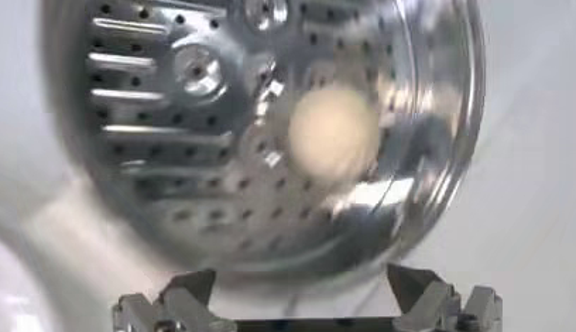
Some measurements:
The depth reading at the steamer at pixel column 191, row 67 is 33 cm.
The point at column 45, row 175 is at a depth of 42 cm.
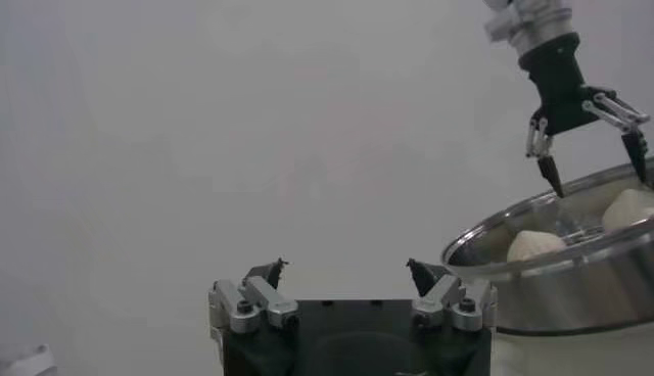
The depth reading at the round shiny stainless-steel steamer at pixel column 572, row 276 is 28 cm.
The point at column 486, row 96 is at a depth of 71 cm.
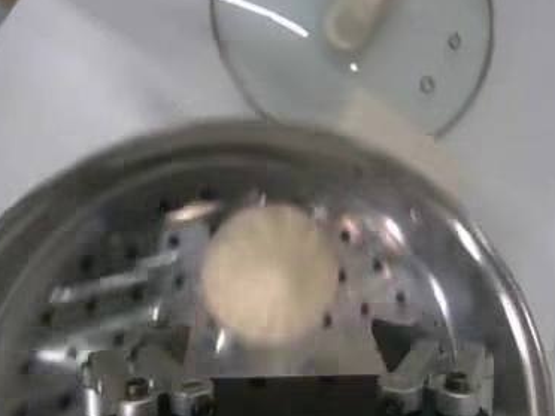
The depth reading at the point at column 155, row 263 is 28 cm.
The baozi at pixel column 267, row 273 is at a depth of 27 cm.
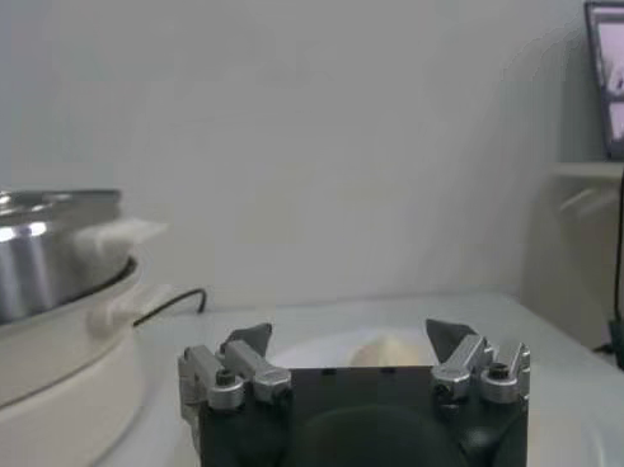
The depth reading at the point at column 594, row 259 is 79 cm.
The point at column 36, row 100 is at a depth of 61 cm.
